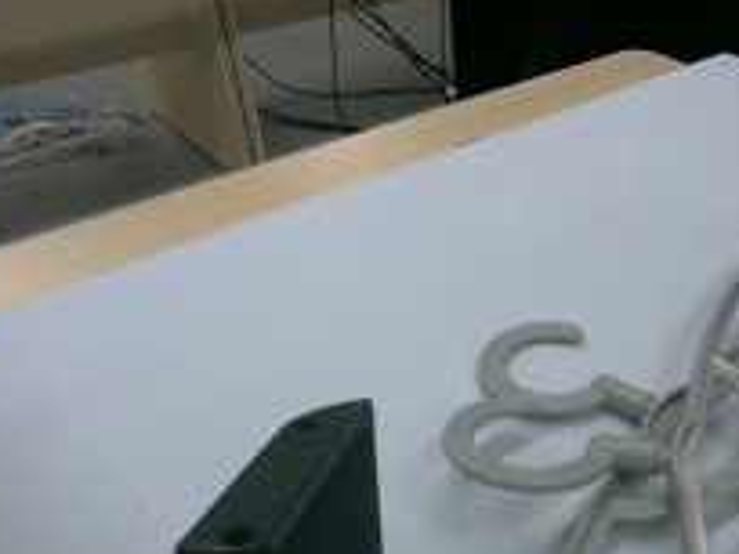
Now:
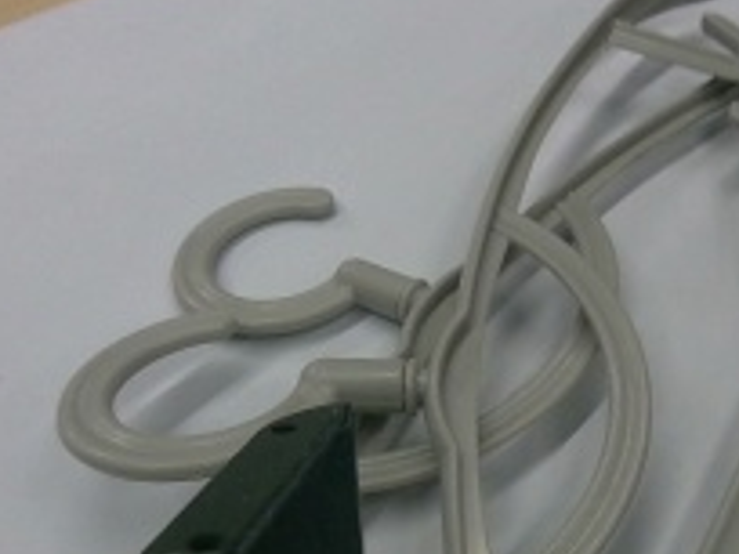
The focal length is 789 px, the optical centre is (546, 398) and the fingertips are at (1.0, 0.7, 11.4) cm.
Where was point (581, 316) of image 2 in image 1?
out of view
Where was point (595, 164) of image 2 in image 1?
out of view
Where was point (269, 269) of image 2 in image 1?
[542, 374]
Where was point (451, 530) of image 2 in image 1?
[687, 540]
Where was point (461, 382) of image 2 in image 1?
[690, 456]
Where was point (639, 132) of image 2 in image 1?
out of view
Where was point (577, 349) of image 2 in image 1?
out of view
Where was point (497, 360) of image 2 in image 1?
[701, 451]
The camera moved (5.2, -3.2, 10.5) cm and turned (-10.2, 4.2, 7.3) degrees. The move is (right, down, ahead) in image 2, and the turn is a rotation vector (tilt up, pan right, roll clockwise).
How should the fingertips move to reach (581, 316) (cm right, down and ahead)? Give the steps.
Same point in image 1: out of view, so can't triangulate
Depth by eye ≈ 21.5 cm
Right of the camera = (x − centre x) × depth ÷ focal length = (581 − 546) × 21.5 ÷ 789 = 1.0 cm
Down from the camera = (y − centre y) × depth ÷ focal length = (316 − 398) × 21.5 ÷ 789 = -2.2 cm
Offset = (right, down, depth) − fingertips = (1.0, -2.2, 21.5) − (1.0, 0.7, 11.4) = (0.0, -2.9, 10.1) cm
Between the fingers? no
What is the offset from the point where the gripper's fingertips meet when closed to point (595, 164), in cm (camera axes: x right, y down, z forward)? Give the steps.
Same point in image 1: out of view, so can't triangulate
Depth by eye ≈ 25.7 cm
Right of the camera = (x − centre x) × depth ÷ focal length = (595 − 546) × 25.7 ÷ 789 = 1.6 cm
Down from the camera = (y − centre y) × depth ÷ focal length = (164 − 398) × 25.7 ÷ 789 = -7.6 cm
Offset = (right, down, depth) − fingertips = (1.6, -7.6, 25.7) − (1.0, 0.7, 11.4) = (0.6, -8.3, 14.3) cm
Between the fingers? no
